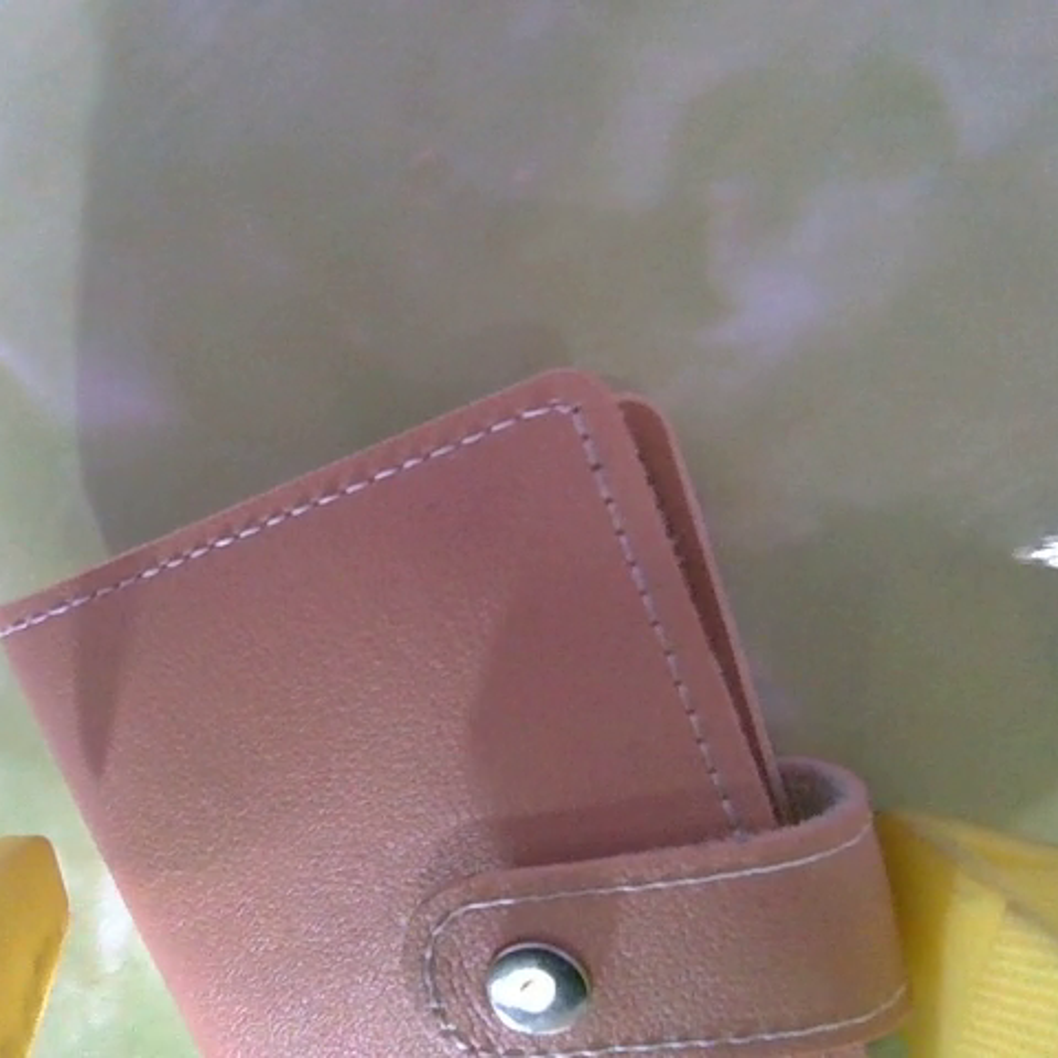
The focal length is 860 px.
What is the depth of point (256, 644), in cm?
8.2
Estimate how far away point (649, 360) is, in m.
0.086
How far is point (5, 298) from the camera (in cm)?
10.2
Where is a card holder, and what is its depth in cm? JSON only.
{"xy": [404, 732], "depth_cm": 8.1}
